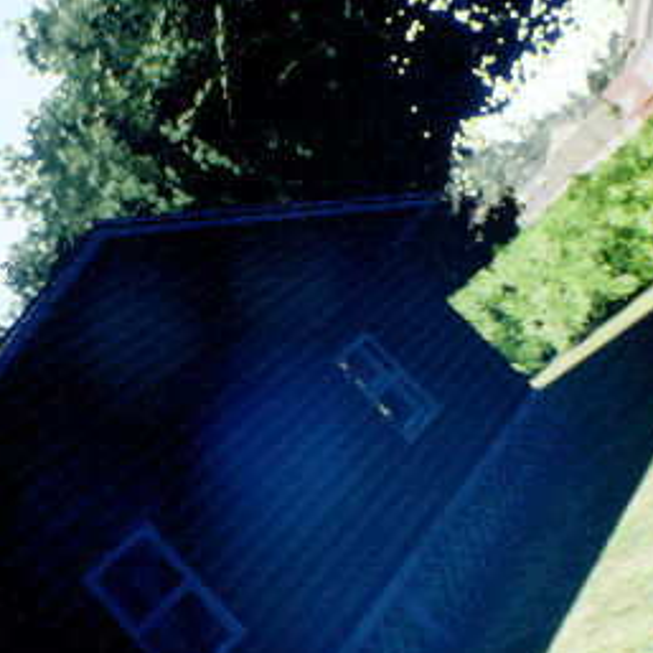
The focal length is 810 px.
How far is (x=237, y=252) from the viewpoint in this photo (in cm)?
1189

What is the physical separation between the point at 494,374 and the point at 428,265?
23.3 meters

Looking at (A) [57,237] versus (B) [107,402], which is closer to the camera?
(B) [107,402]

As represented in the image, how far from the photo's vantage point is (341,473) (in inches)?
412

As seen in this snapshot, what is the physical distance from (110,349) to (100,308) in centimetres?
61

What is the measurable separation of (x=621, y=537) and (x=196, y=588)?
455cm

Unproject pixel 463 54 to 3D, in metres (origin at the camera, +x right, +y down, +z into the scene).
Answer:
(4.99, -10.33, 33.42)

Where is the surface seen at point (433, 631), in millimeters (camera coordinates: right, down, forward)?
(1225, 3673, 9796)

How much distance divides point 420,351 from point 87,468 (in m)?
5.96

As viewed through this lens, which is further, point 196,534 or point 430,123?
point 430,123

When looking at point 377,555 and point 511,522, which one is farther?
point 511,522

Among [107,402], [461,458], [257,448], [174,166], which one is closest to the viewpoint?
[107,402]

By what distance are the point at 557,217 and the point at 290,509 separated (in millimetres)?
13293

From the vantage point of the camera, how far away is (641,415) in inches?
487

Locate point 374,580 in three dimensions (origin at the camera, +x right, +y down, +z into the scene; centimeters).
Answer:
(53, 307, 976)

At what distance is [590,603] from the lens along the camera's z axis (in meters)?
8.24

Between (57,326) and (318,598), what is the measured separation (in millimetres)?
4416

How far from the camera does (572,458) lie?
13073 millimetres

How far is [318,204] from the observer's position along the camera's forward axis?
1257 centimetres

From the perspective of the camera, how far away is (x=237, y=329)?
11.0 meters

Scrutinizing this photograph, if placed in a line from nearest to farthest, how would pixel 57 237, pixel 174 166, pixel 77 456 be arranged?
pixel 77 456
pixel 174 166
pixel 57 237

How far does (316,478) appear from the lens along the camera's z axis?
33.4ft

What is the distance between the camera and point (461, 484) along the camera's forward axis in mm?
11556
